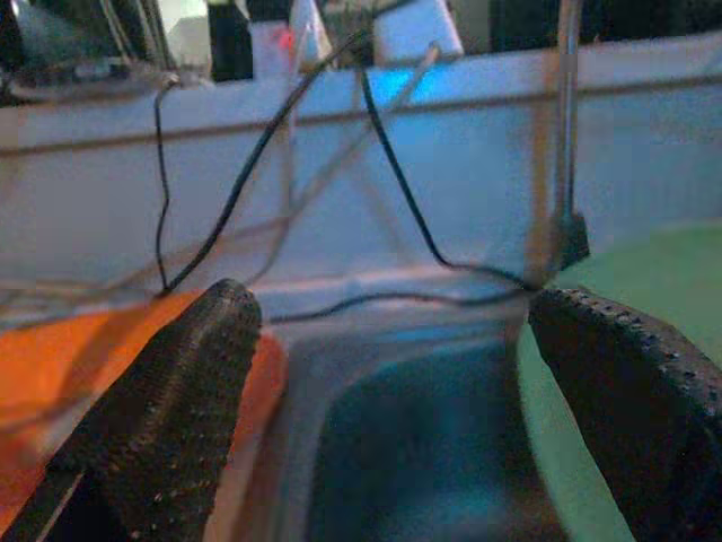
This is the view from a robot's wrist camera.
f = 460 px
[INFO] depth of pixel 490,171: 44.0cm
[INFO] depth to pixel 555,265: 43.6cm
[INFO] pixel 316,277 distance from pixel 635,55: 36.1cm
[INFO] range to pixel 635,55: 40.4cm
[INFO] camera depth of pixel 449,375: 40.3cm
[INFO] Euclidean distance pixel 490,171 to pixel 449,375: 19.8cm
